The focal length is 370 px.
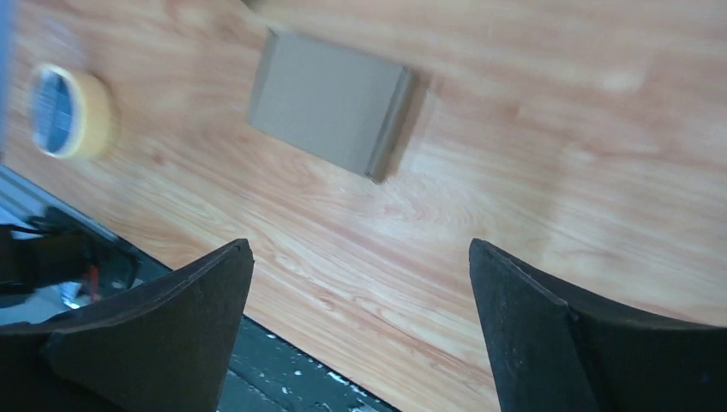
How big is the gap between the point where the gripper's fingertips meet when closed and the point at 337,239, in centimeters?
17.7

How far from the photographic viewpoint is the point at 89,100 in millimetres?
418

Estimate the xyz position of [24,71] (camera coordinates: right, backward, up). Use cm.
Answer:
(-47.9, -52.1, 18.9)

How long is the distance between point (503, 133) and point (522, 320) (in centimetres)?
21.6

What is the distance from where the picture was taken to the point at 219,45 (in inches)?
14.41

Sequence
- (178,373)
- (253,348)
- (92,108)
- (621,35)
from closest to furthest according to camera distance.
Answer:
(178,373)
(253,348)
(621,35)
(92,108)

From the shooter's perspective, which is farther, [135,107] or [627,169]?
[135,107]

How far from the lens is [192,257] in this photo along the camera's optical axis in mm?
406

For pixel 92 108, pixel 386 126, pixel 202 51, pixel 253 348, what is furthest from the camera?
pixel 92 108

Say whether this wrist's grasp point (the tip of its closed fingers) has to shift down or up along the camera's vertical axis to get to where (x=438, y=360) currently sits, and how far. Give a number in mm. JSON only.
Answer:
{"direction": "down", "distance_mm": 108}

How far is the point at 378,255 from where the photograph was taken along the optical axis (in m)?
0.310

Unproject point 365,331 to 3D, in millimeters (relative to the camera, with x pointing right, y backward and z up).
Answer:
(5, -321, -111)

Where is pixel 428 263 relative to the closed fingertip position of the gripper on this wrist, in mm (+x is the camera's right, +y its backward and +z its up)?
(60, -143, -29)

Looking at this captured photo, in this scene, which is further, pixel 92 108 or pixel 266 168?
pixel 92 108

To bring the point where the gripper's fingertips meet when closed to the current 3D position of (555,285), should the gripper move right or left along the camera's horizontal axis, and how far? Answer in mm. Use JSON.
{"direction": "right", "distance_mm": 54}

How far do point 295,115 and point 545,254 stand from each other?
234 mm

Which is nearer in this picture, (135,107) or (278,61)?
(278,61)

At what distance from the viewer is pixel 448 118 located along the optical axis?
0.277 m

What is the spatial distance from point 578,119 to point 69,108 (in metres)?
0.510

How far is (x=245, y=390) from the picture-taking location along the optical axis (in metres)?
0.107

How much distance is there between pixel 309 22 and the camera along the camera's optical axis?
0.321 meters

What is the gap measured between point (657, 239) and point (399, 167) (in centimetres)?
17.6

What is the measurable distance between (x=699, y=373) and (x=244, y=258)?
0.360 feet

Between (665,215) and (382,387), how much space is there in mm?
246

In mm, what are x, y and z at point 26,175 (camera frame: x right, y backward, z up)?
(-495, -540, 42)

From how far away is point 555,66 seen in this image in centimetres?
24.5

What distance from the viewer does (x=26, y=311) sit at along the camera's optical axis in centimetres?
55.5
